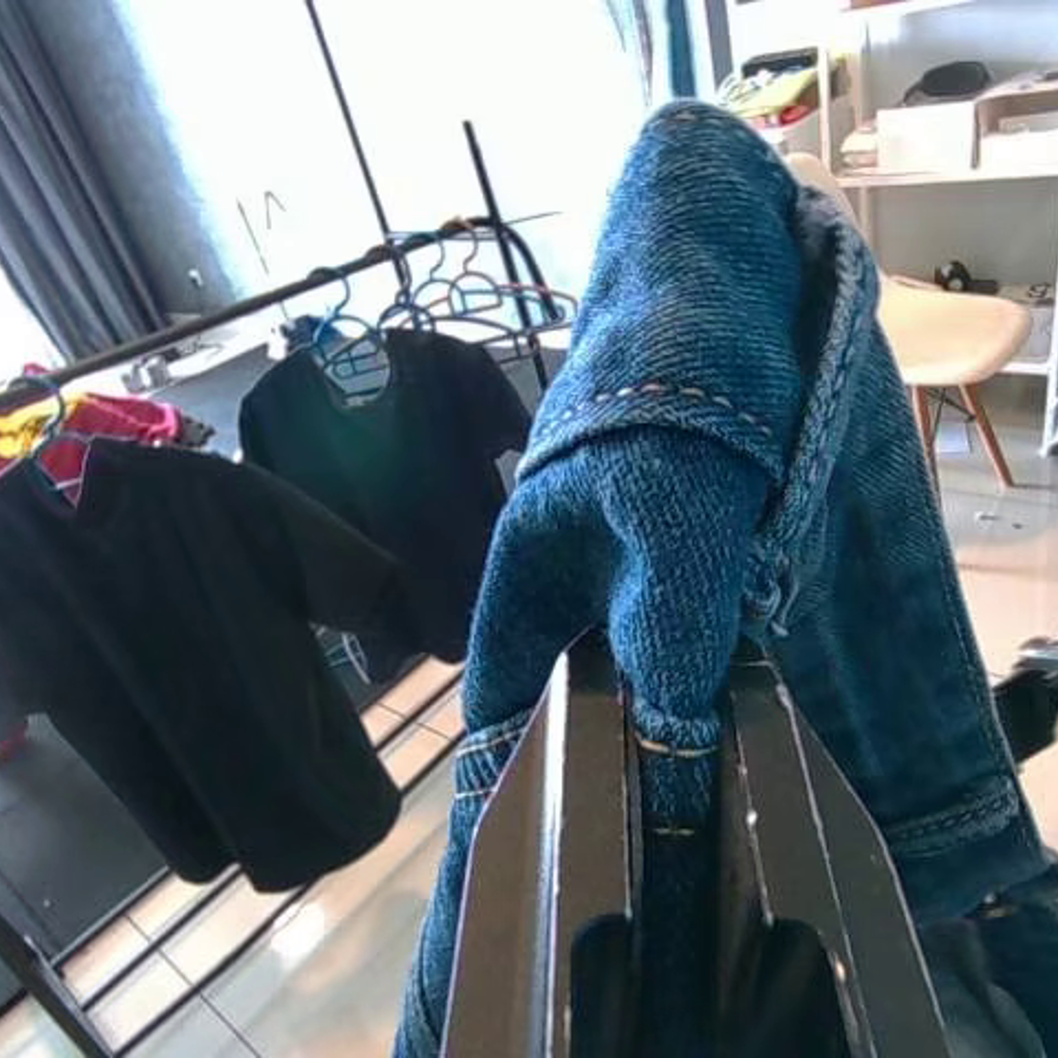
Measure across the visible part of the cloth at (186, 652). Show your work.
Real size ≈ 35.3 cm
Edge pixels: (100, 776), (299, 492)
Size in pixels = sqrt((299 - 100)^2 + (776 - 492)^2) = 347 px
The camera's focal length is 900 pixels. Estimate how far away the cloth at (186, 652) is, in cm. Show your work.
Depth = focal length * real size / size in pixels = 900 * 35.3 / 347 = 91.6 cm
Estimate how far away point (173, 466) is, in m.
0.852
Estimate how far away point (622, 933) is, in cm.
6.6
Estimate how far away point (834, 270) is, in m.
0.112
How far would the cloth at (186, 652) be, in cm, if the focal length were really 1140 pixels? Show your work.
Depth = focal length * real size / size in pixels = 1140 * 35.3 / 347 = 116.0 cm
